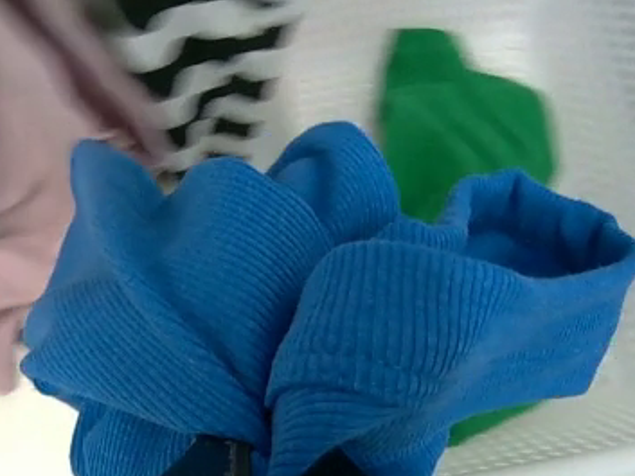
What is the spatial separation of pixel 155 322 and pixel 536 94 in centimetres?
45.6

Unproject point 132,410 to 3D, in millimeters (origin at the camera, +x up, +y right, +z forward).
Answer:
(-29, -31, 114)

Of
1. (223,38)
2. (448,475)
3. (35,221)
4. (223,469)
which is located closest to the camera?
(223,469)

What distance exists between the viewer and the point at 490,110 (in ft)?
1.619

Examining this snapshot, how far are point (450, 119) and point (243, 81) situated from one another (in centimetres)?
21.1

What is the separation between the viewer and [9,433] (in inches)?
17.57

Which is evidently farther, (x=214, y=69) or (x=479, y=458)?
(x=479, y=458)

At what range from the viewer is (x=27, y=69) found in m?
0.263

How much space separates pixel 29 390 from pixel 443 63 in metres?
0.361

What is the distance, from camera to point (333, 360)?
0.344 ft

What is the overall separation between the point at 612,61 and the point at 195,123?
0.302 metres

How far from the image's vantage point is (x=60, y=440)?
1.467 feet

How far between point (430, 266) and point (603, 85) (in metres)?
0.421

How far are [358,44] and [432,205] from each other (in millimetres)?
146

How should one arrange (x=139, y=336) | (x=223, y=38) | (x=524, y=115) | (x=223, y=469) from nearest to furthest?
1. (x=223, y=469)
2. (x=139, y=336)
3. (x=223, y=38)
4. (x=524, y=115)

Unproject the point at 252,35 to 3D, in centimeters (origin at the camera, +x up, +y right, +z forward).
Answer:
(7.5, -2.4, 27.0)

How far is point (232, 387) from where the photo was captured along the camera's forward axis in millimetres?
111

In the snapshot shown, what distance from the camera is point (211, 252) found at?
124mm

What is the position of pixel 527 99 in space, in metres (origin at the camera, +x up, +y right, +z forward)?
(0.095, 0.146, 0.512)

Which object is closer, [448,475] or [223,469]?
[223,469]

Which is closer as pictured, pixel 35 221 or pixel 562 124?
pixel 35 221

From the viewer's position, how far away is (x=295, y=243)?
0.415 feet

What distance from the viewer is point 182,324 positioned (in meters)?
0.117
